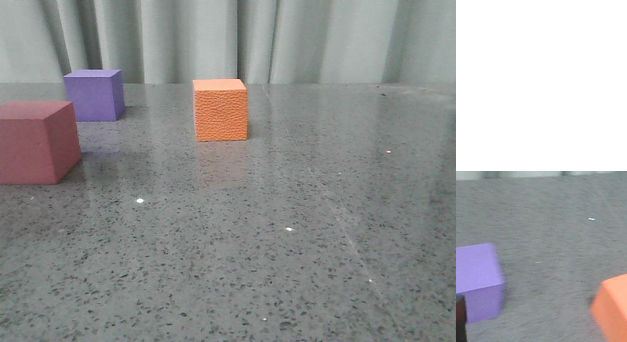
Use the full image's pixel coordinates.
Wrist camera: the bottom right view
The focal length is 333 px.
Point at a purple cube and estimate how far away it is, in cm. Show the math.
Position in the image: (469, 279)
Endpoints: (464, 246), (475, 321)
Apparent span = √((475 - 464)² + (321 - 246)²) = 76 px
Actual span ≈ 8.3 cm
Depth = focal length × actual span / apparent span = 333 × 8.3 / 76 = 36.4 cm
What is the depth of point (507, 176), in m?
0.600
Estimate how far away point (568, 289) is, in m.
0.430
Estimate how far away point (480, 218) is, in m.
0.489
